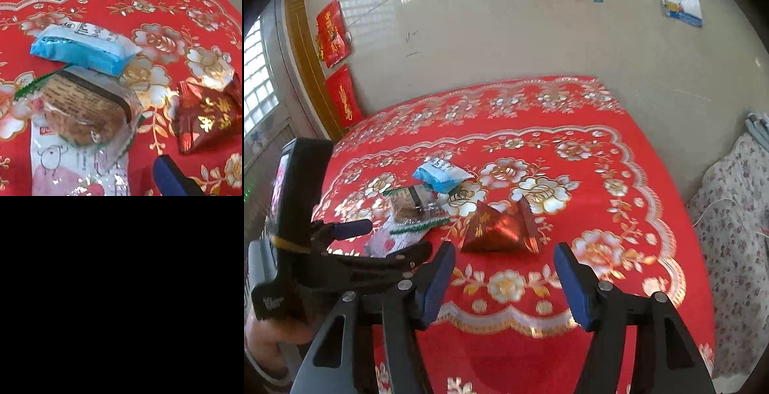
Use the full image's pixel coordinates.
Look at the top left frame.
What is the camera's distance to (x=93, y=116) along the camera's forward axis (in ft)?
0.336

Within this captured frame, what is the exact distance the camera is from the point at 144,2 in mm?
231

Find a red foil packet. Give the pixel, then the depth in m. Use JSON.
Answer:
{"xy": [211, 117], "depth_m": 0.132}

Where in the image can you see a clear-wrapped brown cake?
[84,111]

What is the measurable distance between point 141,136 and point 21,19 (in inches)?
6.40

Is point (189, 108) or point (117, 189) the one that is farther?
point (189, 108)

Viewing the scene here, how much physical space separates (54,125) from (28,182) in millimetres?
41

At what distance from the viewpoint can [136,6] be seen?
0.729 ft

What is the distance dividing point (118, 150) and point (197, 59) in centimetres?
13.8

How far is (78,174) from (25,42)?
0.129 m

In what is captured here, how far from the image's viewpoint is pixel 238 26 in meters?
0.264

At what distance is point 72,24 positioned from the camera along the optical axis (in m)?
0.151

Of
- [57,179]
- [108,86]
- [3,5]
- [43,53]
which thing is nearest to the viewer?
[57,179]

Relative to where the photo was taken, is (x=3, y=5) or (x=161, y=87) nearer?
(x=161, y=87)

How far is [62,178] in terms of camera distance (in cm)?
9.4

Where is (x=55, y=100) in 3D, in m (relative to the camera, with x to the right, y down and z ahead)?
(-0.035, 0.001, 0.104)

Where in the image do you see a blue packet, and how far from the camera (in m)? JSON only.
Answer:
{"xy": [84, 49], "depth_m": 0.139}

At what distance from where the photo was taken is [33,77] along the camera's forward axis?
0.144m

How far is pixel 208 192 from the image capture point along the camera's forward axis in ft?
0.417

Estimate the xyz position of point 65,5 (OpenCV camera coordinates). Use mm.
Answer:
(-57, -103, 200)
